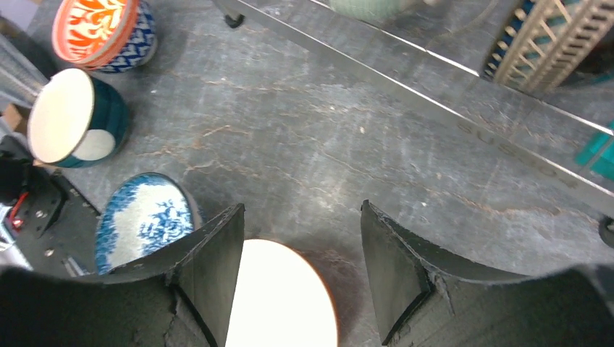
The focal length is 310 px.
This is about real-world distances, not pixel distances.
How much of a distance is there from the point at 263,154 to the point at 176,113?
13.3 cm

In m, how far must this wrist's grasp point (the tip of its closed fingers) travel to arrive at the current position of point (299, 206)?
0.129

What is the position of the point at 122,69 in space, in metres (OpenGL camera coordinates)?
(-0.213, 0.122, -0.361)

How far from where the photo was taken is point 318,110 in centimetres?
28.8

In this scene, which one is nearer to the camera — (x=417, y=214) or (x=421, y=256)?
(x=421, y=256)

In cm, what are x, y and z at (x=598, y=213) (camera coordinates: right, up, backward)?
(18.6, -2.5, -19.7)

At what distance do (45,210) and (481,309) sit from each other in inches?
20.24

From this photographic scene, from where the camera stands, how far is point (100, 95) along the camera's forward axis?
330 millimetres

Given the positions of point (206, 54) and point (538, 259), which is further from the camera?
point (206, 54)

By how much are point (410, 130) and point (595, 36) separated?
0.137 m

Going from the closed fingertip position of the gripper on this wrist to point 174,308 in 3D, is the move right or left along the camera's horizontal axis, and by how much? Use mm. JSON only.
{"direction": "left", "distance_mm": 28}

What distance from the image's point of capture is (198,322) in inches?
3.33

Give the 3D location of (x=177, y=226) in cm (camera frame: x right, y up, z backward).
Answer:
(-12.9, -5.2, -31.4)

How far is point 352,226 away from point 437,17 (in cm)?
18.9

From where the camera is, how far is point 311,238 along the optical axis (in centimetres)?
26.8

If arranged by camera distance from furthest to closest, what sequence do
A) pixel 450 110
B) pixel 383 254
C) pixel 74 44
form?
pixel 74 44, pixel 450 110, pixel 383 254

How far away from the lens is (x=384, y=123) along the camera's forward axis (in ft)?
0.860

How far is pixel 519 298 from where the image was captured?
1.73 inches

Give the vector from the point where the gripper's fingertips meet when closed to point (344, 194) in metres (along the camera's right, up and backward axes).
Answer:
(0.034, 0.000, -0.114)

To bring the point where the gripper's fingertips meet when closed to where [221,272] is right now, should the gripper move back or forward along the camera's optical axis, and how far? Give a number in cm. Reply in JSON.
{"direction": "back", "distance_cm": 4.3}

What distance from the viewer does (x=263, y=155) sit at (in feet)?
0.993

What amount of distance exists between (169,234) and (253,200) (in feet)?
0.317

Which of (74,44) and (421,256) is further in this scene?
(74,44)

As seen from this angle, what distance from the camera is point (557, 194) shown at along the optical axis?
207 millimetres

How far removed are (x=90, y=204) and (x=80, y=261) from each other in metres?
0.069

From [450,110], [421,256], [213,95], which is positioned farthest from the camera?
[213,95]

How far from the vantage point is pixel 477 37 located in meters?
0.245
